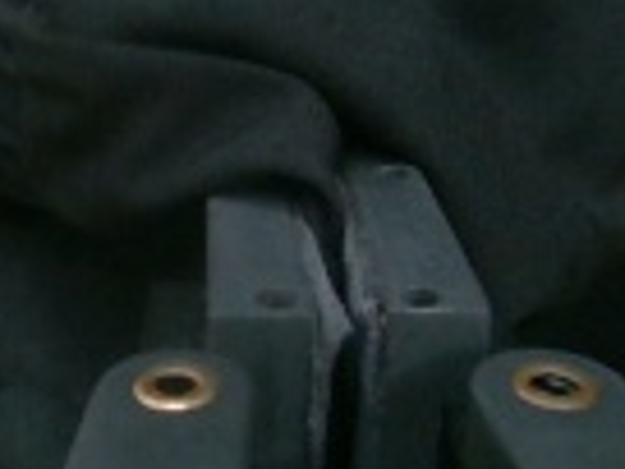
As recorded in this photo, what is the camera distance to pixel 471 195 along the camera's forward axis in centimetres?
11.3

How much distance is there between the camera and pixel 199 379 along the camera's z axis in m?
0.073

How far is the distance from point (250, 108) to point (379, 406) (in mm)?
35

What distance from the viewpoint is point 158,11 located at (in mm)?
99

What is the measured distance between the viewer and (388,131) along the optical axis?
0.106 metres

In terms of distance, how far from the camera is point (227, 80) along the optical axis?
99 millimetres

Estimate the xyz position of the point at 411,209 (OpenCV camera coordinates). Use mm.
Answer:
(9, -2, 94)

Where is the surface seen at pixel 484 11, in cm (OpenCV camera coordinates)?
(2.1, -2.8, 12.6)

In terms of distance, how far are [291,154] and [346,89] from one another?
11 mm

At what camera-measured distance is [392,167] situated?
0.334ft

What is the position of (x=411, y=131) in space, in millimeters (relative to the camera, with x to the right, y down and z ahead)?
(10, -11, 107)

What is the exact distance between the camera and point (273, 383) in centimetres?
8.1

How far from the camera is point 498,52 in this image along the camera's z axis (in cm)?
12.6

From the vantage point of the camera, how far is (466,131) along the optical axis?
0.113m
